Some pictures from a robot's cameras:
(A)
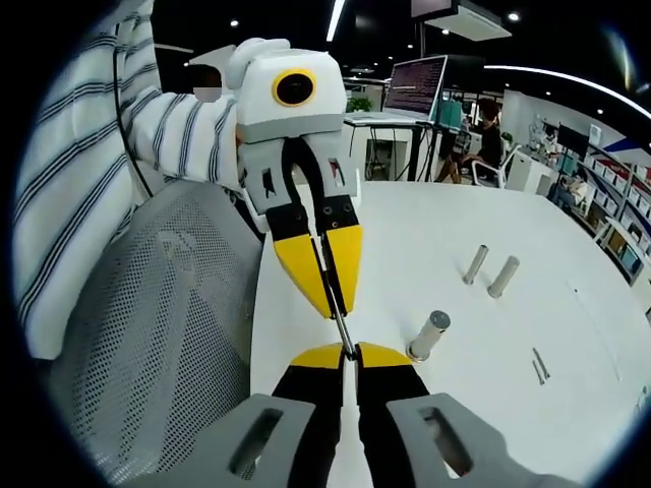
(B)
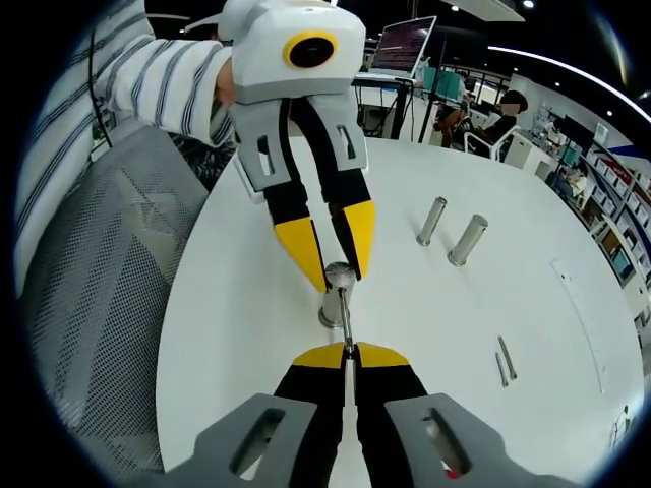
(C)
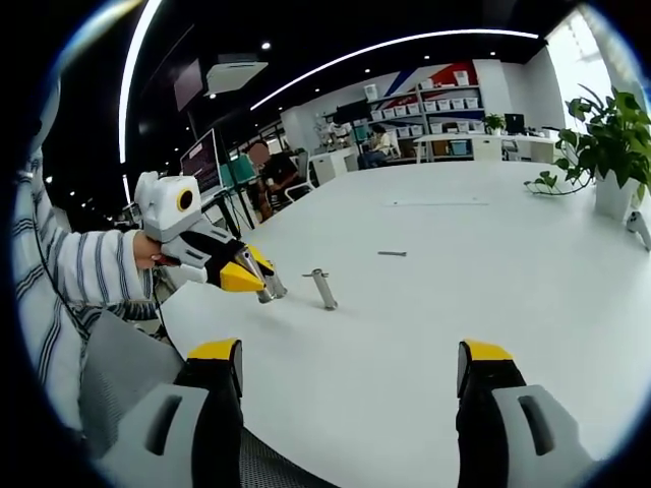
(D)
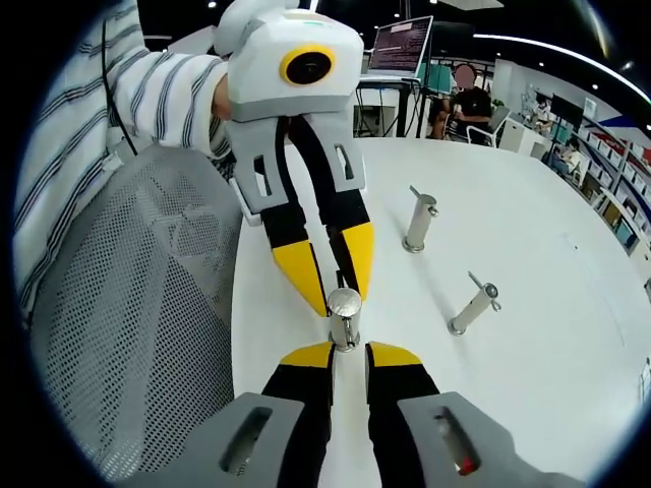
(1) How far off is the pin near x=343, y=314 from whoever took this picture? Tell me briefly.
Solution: Roughly 4.4 inches.
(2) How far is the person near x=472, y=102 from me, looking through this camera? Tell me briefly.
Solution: Roughly 55.3 inches.
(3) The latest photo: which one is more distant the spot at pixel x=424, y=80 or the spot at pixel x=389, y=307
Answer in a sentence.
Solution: That's the spot at pixel x=424, y=80.
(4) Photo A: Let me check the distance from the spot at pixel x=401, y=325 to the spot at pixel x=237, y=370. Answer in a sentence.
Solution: It's about 7.9 inches.
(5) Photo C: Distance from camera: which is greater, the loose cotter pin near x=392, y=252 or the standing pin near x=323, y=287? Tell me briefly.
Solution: Looks like the loose cotter pin.
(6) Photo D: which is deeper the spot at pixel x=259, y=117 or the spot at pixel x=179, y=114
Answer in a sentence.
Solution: I'd go with the spot at pixel x=179, y=114.
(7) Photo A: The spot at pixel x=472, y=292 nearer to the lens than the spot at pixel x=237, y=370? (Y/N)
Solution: N
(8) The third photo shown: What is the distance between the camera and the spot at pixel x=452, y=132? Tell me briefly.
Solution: Somewhere near 159.9 inches.
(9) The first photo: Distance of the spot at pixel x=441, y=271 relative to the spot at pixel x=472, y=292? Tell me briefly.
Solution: About 2.2 inches apart.
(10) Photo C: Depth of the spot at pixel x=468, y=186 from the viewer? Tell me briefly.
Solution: Roughly 22.0 inches.
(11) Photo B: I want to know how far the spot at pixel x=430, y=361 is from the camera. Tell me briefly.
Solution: Around 6.0 inches.
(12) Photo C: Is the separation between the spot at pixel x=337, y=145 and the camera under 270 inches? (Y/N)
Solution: Y
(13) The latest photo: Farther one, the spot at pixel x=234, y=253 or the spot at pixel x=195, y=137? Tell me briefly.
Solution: the spot at pixel x=234, y=253
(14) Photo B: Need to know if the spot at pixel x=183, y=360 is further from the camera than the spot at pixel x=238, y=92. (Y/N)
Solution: Y
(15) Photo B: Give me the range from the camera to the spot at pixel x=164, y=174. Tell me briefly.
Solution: Roughly 8.5 inches.
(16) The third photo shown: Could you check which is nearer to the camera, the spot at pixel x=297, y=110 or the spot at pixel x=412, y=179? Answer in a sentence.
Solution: Pretty sure it's the spot at pixel x=412, y=179.
